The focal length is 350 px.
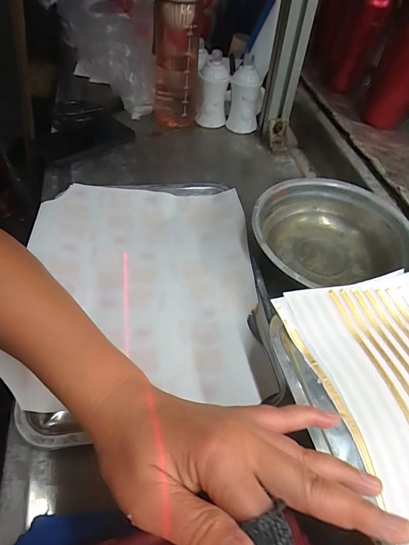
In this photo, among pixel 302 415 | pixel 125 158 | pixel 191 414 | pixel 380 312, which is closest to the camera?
pixel 191 414

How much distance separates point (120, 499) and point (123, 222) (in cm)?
37.2

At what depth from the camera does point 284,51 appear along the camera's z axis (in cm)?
53.6

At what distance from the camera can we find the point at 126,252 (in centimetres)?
44.9

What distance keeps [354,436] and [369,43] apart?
0.712m

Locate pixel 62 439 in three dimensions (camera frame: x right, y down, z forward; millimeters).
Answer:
(-119, 139, 284)

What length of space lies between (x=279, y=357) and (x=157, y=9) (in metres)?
0.581

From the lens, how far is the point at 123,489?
0.166 meters

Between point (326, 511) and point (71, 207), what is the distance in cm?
43.7

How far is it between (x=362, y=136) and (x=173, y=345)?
50.4 centimetres

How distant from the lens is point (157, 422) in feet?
0.635

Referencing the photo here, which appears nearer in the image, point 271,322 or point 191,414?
point 191,414

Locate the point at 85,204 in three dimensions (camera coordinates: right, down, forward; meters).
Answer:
(-0.165, -0.094, 0.480)

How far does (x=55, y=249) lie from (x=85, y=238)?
4.4cm

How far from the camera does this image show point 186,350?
368mm

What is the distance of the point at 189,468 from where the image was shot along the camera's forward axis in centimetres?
16.7

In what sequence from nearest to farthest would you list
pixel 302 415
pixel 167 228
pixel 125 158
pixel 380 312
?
pixel 302 415 → pixel 380 312 → pixel 167 228 → pixel 125 158

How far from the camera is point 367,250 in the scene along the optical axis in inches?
18.37

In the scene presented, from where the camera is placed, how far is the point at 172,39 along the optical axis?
22.79 inches

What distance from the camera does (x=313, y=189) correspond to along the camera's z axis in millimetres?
492

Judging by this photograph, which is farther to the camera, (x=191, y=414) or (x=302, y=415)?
(x=302, y=415)

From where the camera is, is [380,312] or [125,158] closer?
[380,312]

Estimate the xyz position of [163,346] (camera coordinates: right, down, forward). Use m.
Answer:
(-0.044, 0.080, 0.369)
